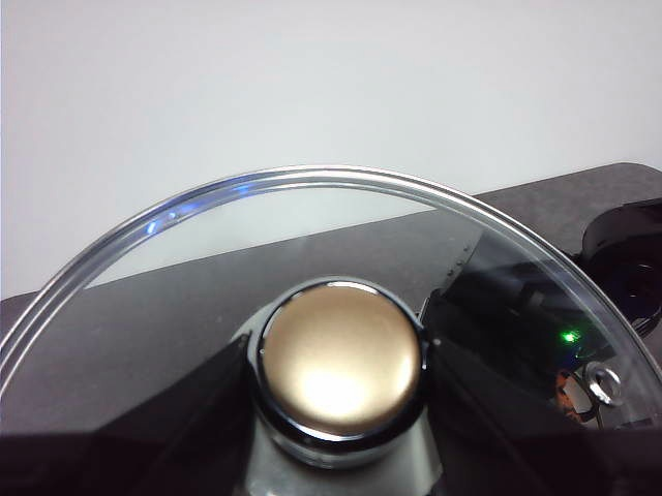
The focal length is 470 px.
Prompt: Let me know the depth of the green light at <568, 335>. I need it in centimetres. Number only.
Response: 21.1

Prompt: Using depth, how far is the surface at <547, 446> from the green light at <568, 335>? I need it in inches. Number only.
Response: 6.4

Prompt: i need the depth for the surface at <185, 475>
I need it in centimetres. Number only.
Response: 8.0

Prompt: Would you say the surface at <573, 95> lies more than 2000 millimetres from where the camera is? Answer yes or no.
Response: No

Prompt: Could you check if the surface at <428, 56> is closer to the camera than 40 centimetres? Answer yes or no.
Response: No

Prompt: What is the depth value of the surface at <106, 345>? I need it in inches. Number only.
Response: 27.2

